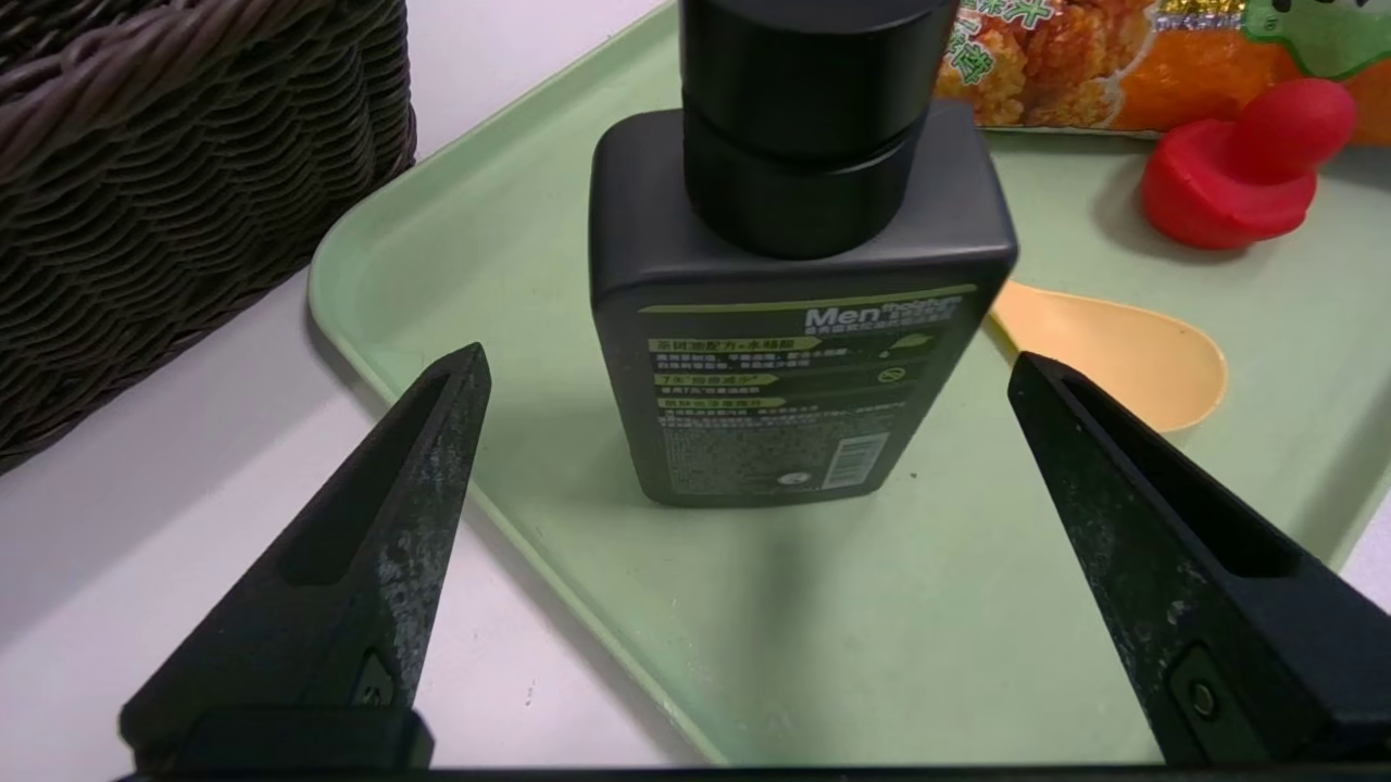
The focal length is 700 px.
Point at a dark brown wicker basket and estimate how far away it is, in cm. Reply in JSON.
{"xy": [210, 123], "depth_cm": 15.8}
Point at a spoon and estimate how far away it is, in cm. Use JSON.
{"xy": [1147, 356], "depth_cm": 19.6}
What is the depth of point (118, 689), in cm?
17.3
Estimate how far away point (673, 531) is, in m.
0.183
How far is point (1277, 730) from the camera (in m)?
0.065
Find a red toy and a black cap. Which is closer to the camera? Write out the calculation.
Red toy: at (1229, 186), depth: about 20.2 cm
Black cap: at (809, 72), depth: about 7.2 cm
Compare the depths: 7.2 < 20.2
Closer to the camera: black cap
